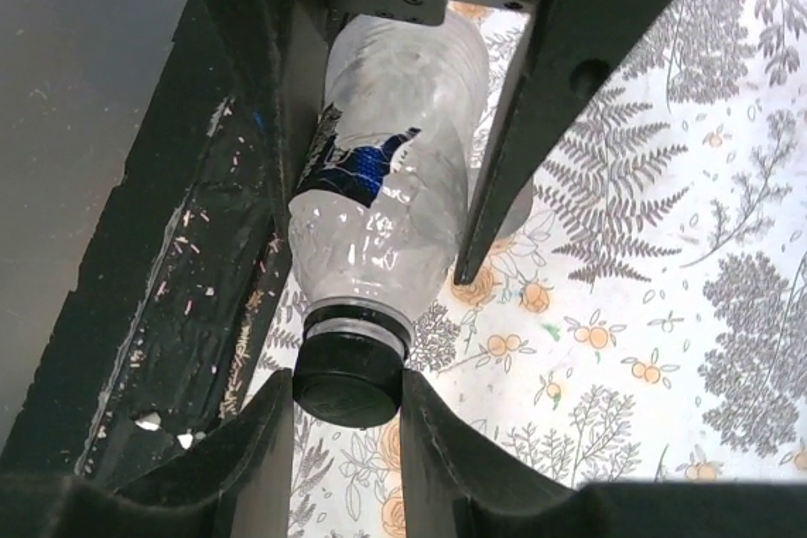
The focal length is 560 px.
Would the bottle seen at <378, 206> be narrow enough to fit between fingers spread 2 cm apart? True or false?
false
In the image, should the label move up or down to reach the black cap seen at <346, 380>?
down
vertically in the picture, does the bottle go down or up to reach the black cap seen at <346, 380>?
down
